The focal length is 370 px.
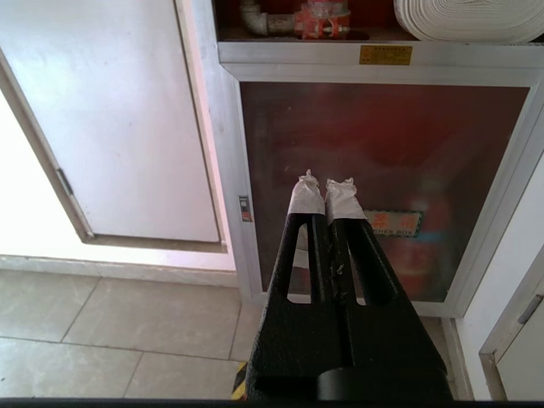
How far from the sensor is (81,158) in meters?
1.210

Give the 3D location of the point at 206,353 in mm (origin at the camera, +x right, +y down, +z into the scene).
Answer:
(-219, 507, 1258)

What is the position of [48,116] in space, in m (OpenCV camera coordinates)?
(-0.660, -0.259, 1.127)

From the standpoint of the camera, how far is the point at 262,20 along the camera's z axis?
0.731 meters

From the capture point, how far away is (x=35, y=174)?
1.246 meters

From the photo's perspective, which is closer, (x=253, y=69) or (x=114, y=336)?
(x=253, y=69)

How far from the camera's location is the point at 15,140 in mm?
1167

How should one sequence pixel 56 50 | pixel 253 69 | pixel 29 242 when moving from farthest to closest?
pixel 29 242 → pixel 56 50 → pixel 253 69

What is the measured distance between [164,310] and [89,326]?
0.262m

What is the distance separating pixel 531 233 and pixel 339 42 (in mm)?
560

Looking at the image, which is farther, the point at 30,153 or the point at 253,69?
the point at 30,153

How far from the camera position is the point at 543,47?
23.91 inches

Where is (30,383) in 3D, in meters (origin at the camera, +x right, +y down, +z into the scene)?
(-0.765, 0.573, 1.209)

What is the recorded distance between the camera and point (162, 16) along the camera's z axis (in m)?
0.897

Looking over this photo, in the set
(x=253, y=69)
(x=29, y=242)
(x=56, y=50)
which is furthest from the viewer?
(x=29, y=242)

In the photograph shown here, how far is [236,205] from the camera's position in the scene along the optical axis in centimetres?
95.1

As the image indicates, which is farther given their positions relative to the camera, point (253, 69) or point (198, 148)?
point (198, 148)

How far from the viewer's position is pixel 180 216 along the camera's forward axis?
1.311 metres

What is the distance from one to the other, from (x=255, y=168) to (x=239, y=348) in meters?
0.703

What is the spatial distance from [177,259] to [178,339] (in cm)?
28.7

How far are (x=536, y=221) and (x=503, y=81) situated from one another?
29.7 centimetres

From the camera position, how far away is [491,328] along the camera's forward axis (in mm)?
898

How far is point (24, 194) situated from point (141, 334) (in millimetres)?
628
